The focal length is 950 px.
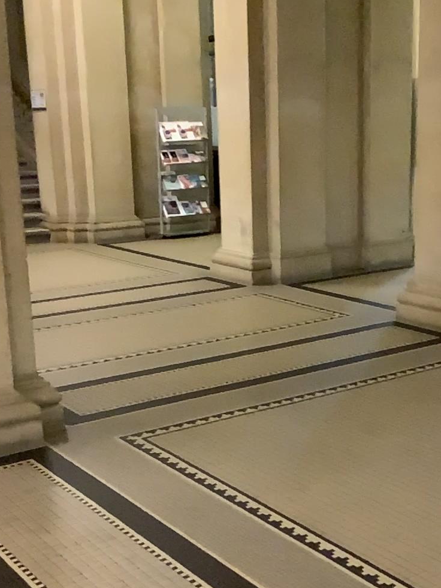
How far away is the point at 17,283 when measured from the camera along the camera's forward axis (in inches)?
188

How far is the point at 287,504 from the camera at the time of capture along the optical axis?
3.85 metres

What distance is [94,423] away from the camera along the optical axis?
488 centimetres

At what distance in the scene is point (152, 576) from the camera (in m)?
3.30

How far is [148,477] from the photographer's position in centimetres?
420

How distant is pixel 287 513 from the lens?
376cm

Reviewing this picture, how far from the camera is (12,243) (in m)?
4.71
